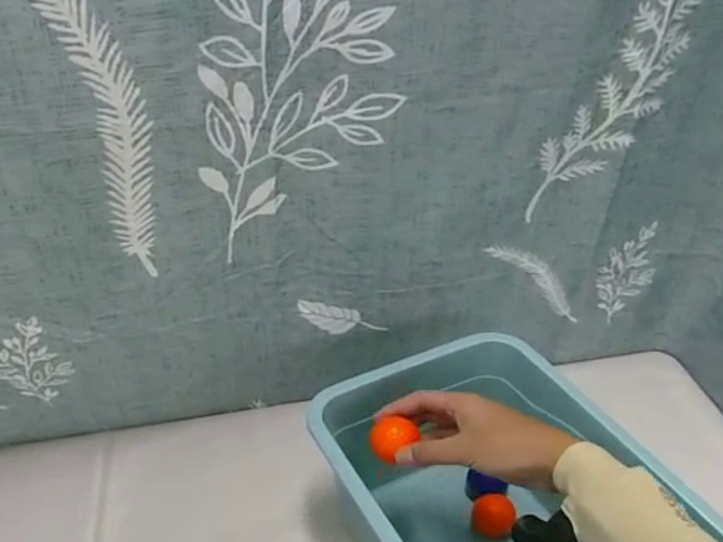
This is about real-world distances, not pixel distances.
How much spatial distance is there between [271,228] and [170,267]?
0.323 ft

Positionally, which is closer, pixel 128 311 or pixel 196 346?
pixel 128 311

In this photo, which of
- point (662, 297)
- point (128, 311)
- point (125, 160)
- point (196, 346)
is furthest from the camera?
point (662, 297)

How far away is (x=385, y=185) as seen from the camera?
2.158ft

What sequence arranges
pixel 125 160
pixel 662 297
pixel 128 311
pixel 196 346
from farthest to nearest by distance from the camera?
pixel 662 297
pixel 196 346
pixel 128 311
pixel 125 160

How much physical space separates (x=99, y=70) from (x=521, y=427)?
42.6cm

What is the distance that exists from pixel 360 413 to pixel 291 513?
16.2cm

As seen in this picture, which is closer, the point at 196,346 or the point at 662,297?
the point at 196,346

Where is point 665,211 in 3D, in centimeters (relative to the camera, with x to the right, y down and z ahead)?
(31.6, -6.9, 78.3)

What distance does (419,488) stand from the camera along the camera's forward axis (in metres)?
0.754

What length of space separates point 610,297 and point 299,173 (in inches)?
16.49

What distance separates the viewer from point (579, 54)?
24.21 inches

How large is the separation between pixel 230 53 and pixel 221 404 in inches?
18.15

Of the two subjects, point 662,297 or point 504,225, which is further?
point 662,297

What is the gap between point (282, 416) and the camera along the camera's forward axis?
34.28 inches

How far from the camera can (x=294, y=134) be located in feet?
1.989

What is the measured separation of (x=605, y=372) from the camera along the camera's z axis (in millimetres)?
942

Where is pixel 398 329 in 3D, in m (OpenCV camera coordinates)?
(0.040, 0.071, 0.796)

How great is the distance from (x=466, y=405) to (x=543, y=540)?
11.9 centimetres

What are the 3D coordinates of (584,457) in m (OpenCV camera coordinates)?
(0.151, 0.141, 0.508)

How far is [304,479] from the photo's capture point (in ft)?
2.531

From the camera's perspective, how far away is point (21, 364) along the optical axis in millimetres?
678

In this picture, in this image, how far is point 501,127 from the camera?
0.646 m
